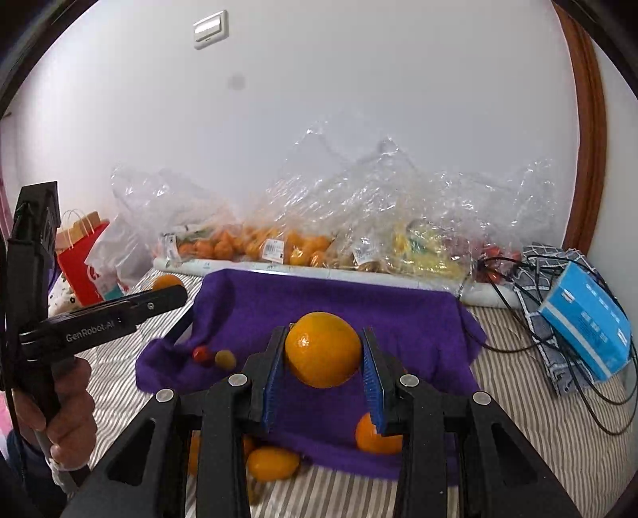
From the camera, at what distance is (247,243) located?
0.471 m

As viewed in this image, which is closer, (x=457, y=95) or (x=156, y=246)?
(x=457, y=95)

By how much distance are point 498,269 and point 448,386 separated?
20.1 centimetres

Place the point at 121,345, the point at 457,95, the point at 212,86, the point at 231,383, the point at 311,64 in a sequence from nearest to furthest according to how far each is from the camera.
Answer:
the point at 231,383 < the point at 121,345 < the point at 457,95 < the point at 311,64 < the point at 212,86

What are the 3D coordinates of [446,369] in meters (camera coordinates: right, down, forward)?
(0.125, 0.108, 0.200)

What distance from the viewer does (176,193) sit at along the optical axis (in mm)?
356

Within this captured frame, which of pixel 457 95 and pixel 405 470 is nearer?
pixel 405 470

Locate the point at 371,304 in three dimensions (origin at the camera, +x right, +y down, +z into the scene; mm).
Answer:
(67, 58, 304)

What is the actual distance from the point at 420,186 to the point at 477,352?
246 millimetres

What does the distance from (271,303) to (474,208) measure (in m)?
0.325

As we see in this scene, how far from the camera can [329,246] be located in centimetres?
41.2

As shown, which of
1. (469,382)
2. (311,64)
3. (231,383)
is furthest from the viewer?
(311,64)

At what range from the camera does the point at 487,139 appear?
329 mm

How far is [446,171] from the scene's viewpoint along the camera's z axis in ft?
1.261

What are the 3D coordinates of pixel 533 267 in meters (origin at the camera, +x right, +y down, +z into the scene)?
(0.335, 0.008, 0.275)

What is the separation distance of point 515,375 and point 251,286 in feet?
1.216

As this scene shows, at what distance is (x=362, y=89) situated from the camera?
34.8cm

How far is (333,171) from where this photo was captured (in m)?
0.390

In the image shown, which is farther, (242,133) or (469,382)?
(242,133)

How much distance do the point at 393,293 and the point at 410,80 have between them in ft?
1.182

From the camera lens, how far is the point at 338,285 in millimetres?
317

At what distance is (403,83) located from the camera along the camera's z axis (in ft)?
1.066

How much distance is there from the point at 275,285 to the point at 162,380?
0.200 m
